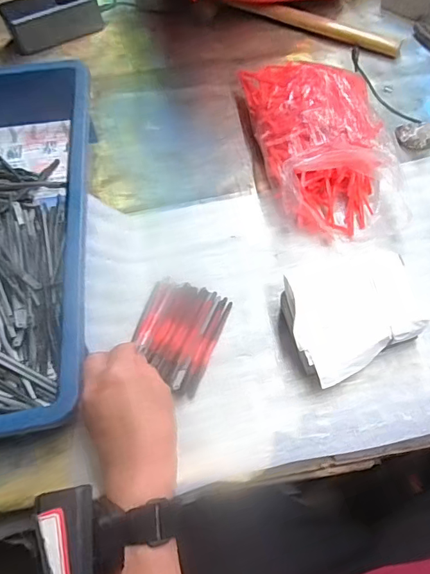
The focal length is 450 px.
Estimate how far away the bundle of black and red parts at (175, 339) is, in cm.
43.9
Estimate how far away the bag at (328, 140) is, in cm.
53.8
